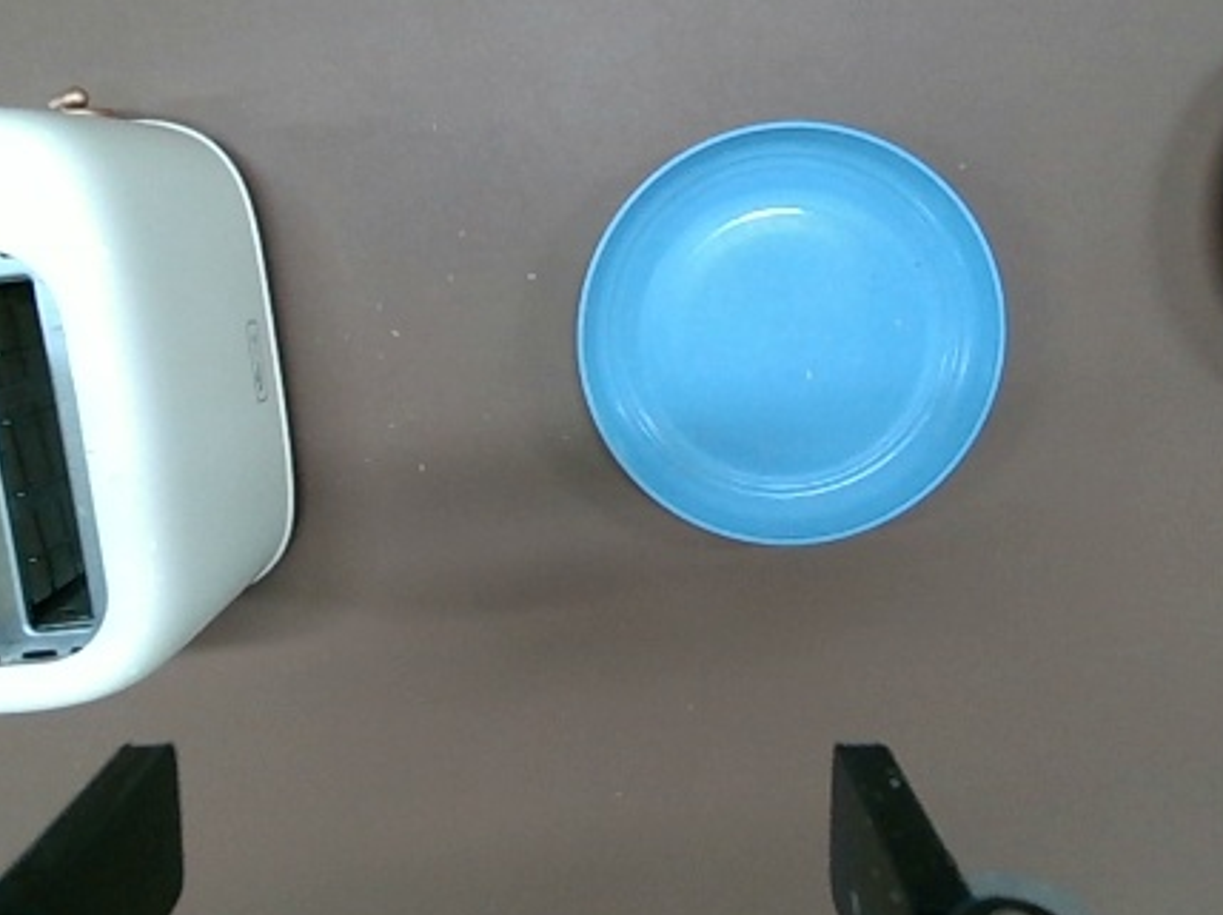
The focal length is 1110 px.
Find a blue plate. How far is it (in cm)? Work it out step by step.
Location: (793, 314)
Edges: (580, 333), (1004, 333)
Size in the image = 1004 - 580 = 424 px
True size: about 19.8 cm
Depth = focal length * true size / size in the image = 1110 * 19.8 / 424 = 51.8 cm
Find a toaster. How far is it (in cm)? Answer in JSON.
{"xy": [72, 249], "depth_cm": 38.4}
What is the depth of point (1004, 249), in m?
0.531
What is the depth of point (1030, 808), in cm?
56.7
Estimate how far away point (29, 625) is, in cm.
40.6
